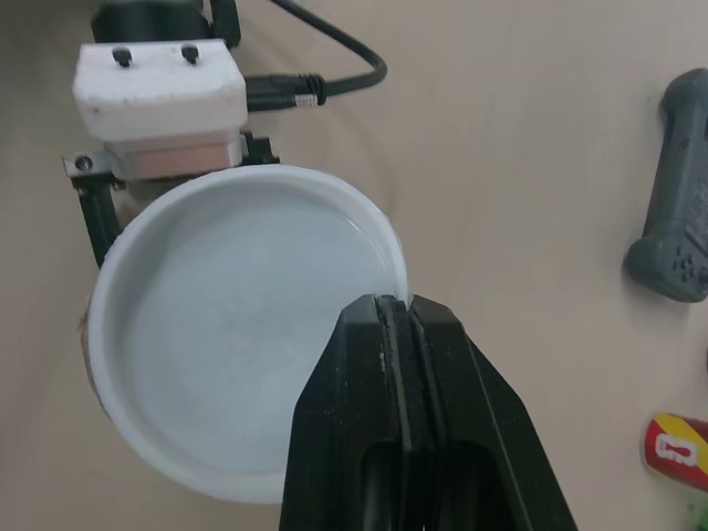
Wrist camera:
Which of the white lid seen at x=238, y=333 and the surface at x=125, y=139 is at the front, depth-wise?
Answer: white lid seen at x=238, y=333
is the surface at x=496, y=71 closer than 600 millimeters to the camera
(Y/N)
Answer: Y.
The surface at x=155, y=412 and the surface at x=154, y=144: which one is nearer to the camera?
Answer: surface at x=155, y=412
